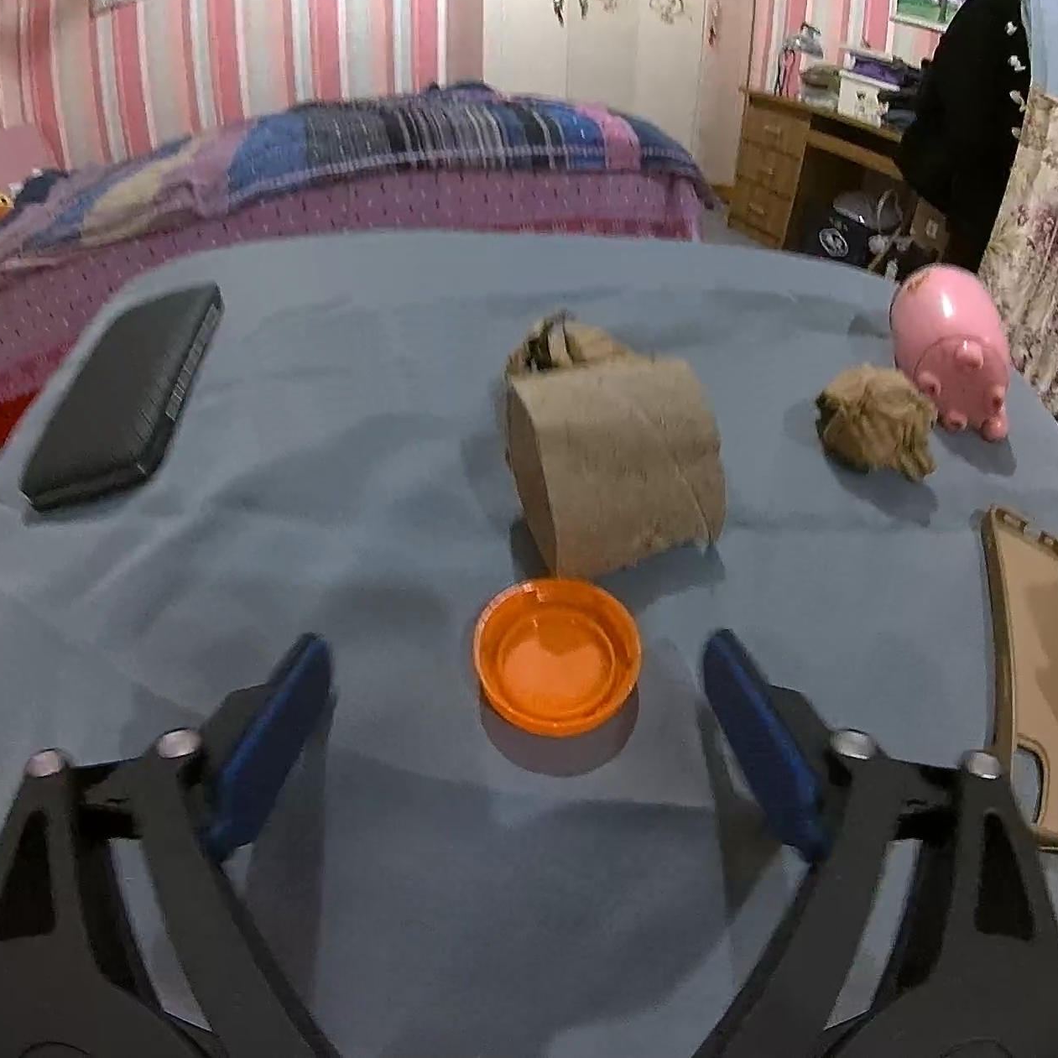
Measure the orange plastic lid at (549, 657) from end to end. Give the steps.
True size ~ 4.1 cm
Edges: (471, 657), (642, 657)
Apparent size = 642 - 471 = 171 px
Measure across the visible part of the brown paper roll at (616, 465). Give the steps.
True size ~ 5.6 cm
Edges: (599, 363), (633, 563)
Apparent size = sqrt((633 - 599)**2 + (563 - 363)**2) = 203 px
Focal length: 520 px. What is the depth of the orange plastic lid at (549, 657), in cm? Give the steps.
Distance = focal length * true size / apparent size = 520 * 4.1 / 171 = 12.5 cm
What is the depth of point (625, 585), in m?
0.143
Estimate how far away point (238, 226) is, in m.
0.753
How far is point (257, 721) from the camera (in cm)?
7.5
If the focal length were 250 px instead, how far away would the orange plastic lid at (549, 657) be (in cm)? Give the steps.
Distance = focal length * true size / apparent size = 250 * 4.1 / 171 = 6.0 cm
